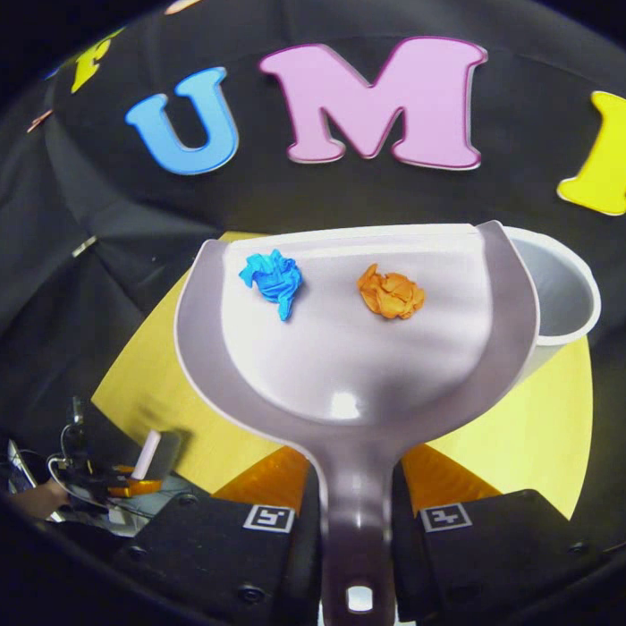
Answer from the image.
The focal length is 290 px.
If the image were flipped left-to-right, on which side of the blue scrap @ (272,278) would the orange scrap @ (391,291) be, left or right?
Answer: left
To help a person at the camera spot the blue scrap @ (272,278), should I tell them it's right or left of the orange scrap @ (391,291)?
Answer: left
